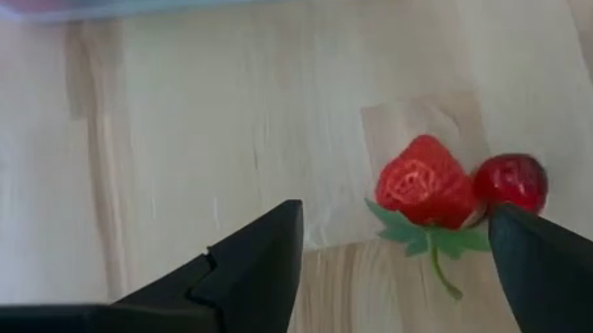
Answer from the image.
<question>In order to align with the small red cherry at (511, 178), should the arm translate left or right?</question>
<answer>Right.</answer>
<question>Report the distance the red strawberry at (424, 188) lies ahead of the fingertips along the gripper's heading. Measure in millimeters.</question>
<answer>18 millimeters.</answer>
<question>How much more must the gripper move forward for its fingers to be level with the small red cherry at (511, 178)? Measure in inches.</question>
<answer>1.1 inches.</answer>
